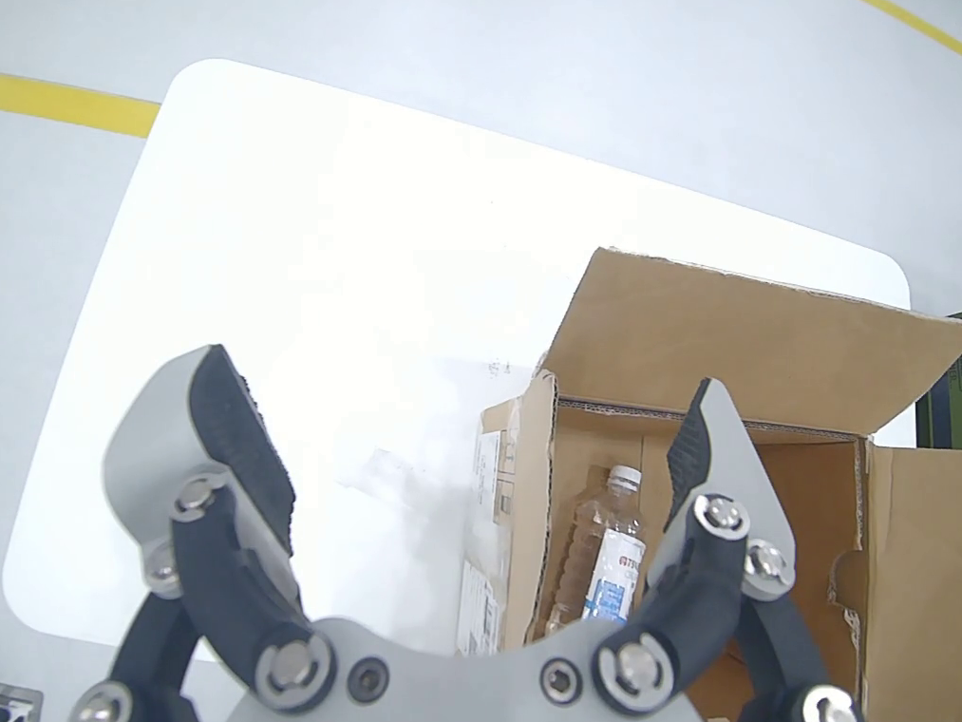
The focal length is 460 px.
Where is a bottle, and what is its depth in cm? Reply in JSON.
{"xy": [596, 584], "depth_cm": 39.9}
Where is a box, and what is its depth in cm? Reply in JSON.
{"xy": [917, 549], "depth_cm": 33.9}
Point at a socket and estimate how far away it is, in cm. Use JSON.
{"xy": [23, 702], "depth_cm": 80.0}
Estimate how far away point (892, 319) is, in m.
0.277
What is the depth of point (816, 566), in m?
0.387
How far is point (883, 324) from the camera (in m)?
0.279
